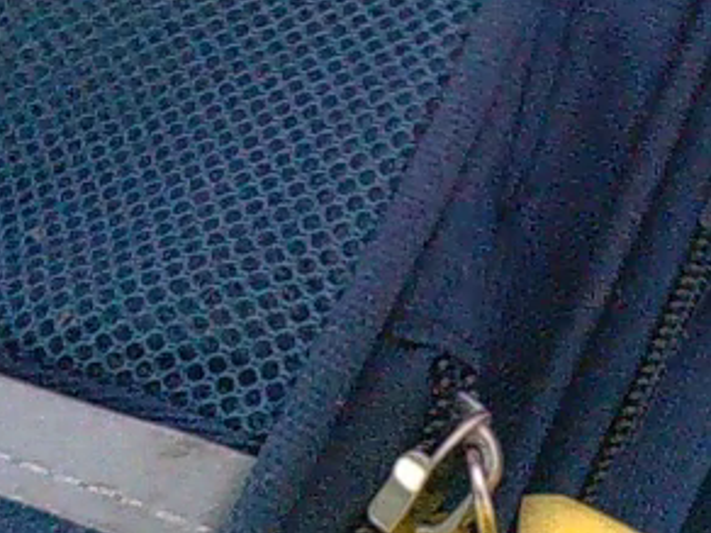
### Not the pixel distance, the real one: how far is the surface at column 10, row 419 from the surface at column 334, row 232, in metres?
0.034 metres

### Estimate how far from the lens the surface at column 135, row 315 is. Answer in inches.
3.5 inches

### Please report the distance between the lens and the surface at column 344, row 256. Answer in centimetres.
8.4 centimetres

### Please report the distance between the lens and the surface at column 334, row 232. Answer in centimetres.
8.5 centimetres

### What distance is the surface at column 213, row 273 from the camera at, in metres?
0.087 metres

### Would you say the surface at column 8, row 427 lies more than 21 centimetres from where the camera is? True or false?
false

